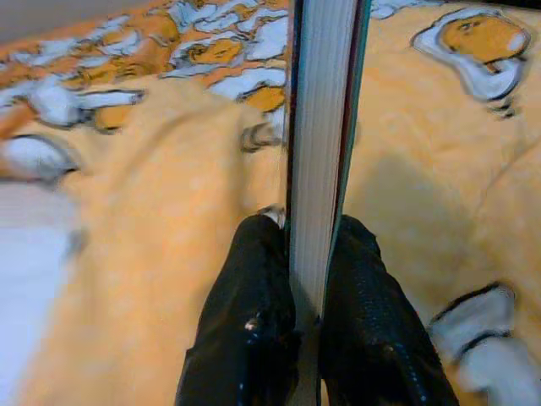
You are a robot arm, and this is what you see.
**Depth of the white page block seen at <322, 127> from the viewer? Measure in cm. A rough figure will do. Spell it out.**
Six centimetres

**What distance is pixel <141, 185> from the camera at? Measure in cm. A rough figure will do. Spell it out.**
Thirty-two centimetres

**How far back from the lens is pixel <427, 74>? Measure in cm. A rough figure will do. Spell it out.**
Forty-four centimetres

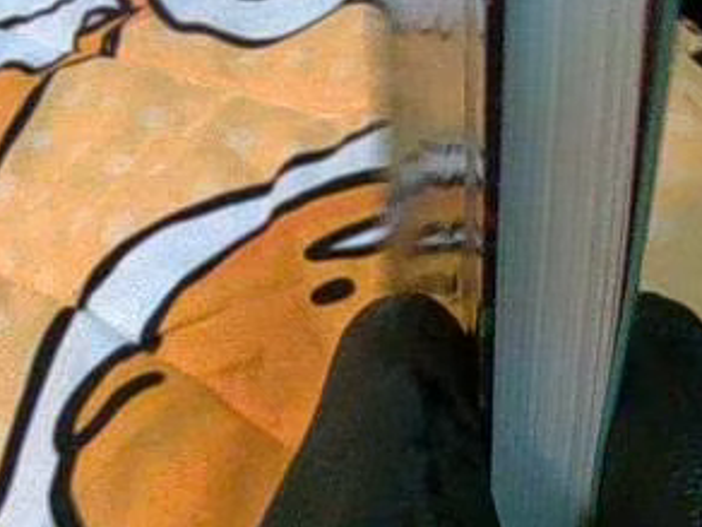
**Depth of the upright book seen at <578, 42> from the viewer? Measure in cm. A rough figure will do. Spell it out.**
Six centimetres

**What distance is pixel <484, 477> from the camera at? Measure in cm. A rough figure will do. Spell it out.**
Seven centimetres

**How far back from the lens is pixel <27, 193>? Measure in cm. A rough figure will do. Spell it out.**
Thirty-six centimetres

